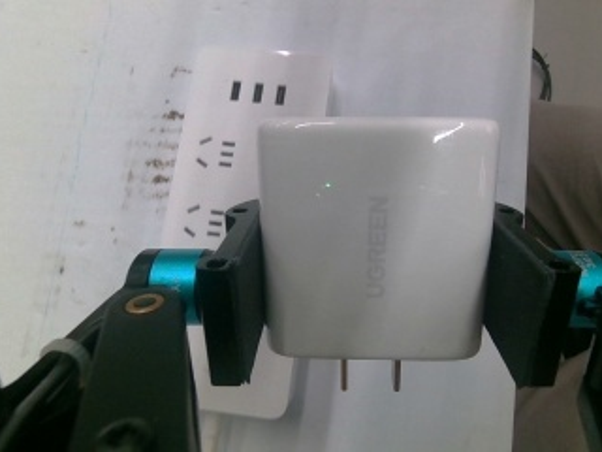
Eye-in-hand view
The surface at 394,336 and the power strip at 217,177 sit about 17.1 cm from each other.
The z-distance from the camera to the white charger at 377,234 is 9.1 cm.
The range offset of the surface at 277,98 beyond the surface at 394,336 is 15.0 cm.
